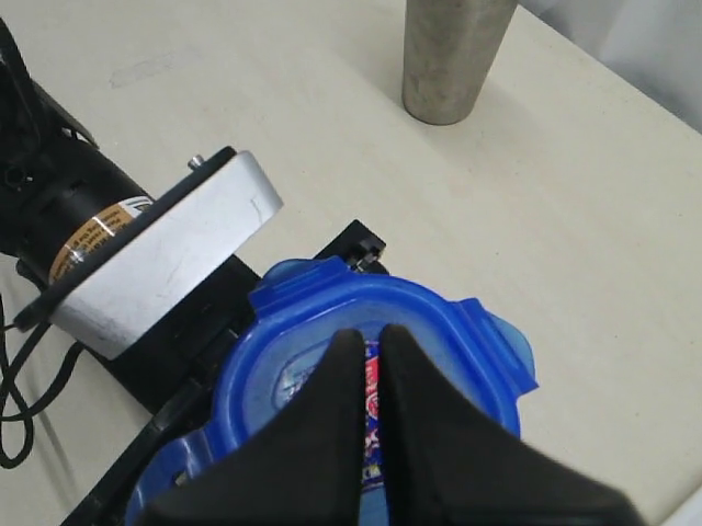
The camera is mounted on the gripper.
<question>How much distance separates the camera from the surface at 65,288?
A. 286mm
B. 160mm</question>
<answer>B</answer>
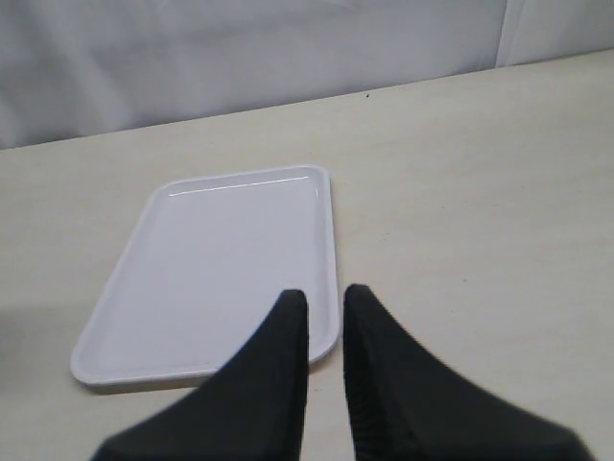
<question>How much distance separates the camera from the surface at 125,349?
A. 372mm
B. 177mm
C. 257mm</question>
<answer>A</answer>
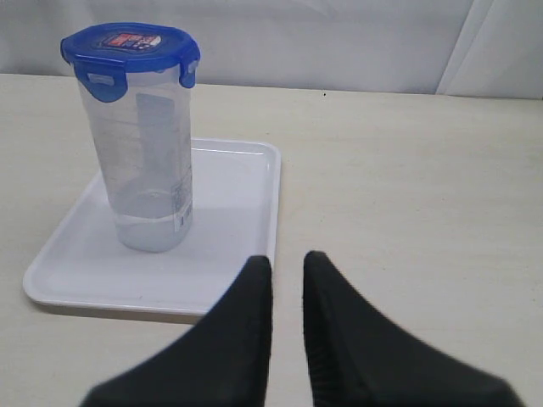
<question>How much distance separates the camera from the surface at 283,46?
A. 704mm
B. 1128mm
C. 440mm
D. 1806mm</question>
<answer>A</answer>
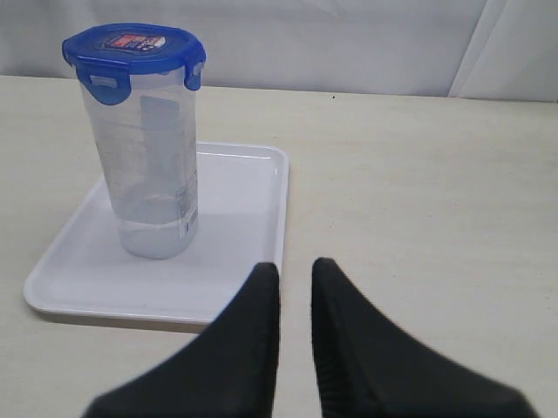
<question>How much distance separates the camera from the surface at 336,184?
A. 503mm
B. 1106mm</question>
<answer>A</answer>
